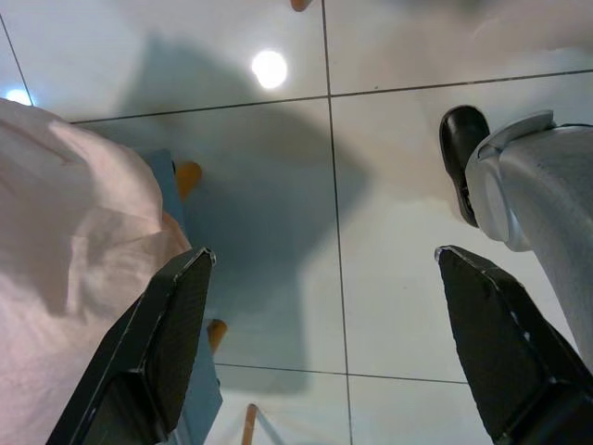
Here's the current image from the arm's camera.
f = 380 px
Input: Give an estimate of the distance between point [152, 373] and point [292, 426]. (Unit: inches)
Output: 37.9 in
Input: Give an estimate of the distance between point [509, 170] and point [118, 186]. (Unit: inches)
Output: 12.7 in
Input: Give an estimate of the distance between point [252, 308] and point [384, 26]. (Unit: inches)
Output: 23.4 in
Input: So which is further, point [509, 170] or point [292, 426]?
Output: Point [292, 426]
Input: Find the depth of point [499, 105]. (Unit: inches)
Output: 22.2 in
